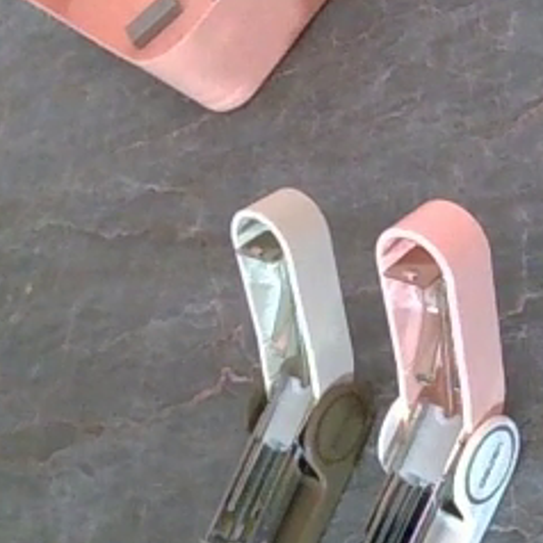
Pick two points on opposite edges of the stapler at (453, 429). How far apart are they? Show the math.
Actual span ≈ 3.5 cm
Edges: (382, 422), (518, 437)
Span in the image = √((518 - 382)² + (437 - 422)²) = 137 px
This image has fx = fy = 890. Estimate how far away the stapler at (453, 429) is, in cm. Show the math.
Distance = focal length × actual span / span in the image = 890 × 3.5 / 137 = 22.7 cm
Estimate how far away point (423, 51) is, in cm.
31.6
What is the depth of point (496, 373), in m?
0.219
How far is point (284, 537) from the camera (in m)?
0.250
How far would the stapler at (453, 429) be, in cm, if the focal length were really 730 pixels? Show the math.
Distance = focal length × actual span / span in the image = 730 × 3.5 / 137 = 18.6 cm
